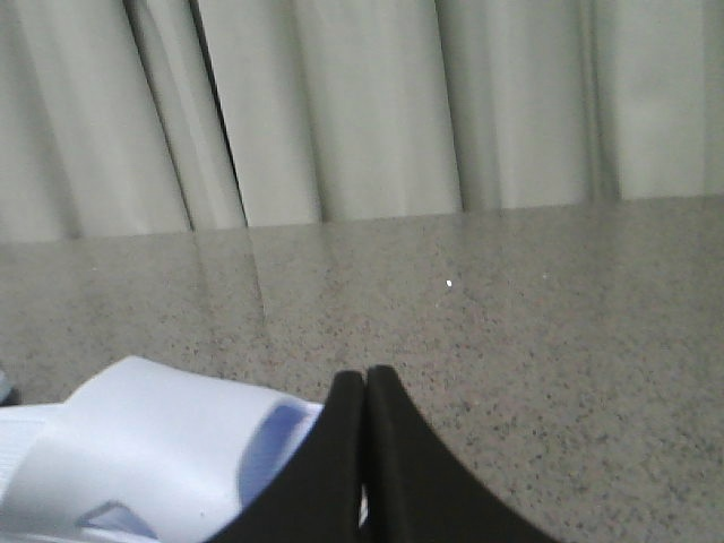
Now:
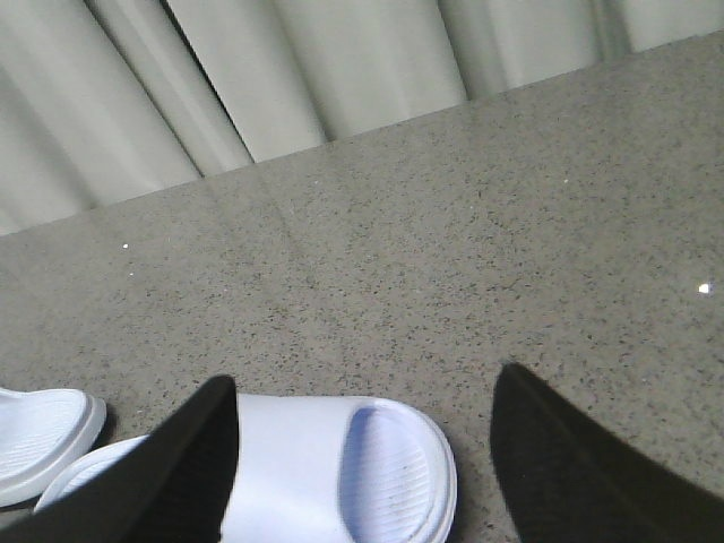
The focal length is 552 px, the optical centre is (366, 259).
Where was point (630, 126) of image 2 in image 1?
[611, 246]
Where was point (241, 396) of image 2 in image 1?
[160, 369]
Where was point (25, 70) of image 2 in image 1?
[61, 96]
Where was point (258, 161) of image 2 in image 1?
[251, 225]
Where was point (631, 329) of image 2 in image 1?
[589, 395]
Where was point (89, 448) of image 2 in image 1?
out of view
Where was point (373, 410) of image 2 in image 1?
[299, 413]
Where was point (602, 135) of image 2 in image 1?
[583, 249]
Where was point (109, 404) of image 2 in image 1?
[15, 389]
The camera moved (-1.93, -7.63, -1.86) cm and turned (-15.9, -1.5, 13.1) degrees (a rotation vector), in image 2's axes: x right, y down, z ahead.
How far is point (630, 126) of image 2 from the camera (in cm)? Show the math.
In image 1: (611, 246)
Lens distortion: small
With the camera's turn undone = (611, 246) rotated by (15.9, 1.5, -13.1) degrees = (616, 25)
Parallax in y = 25 - 126 = -101 px
Pixels from centre = 25 - 259 = -234 px
Depth = (focal length * move down - pixels from centre * move ahead) / parallax = (552 * (-7.63) - (-234) * (-1.86)) / (-101) = (-4211.76 - 435.24) / (-101) = -4647 / (-101) = 46.0 cm
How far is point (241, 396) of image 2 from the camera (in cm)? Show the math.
In image 1: (160, 369)
Lens distortion: small
With the camera's turn undone = (160, 369) rotated by (15.9, 1.5, -13.1) degrees = (193, 256)
Parallax in y = 256 - 396 = -140 px
Pixels from centre = 256 - 259 = -3 px
Depth = (focal length * move down - pixels from centre * move ahead) / parallax = (552 * (-7.63) - (-3) * (-1.86)) / (-140) = (-4211.76 - 5.58) / (-140) = -4217.34 / (-140) = 30.1 cm
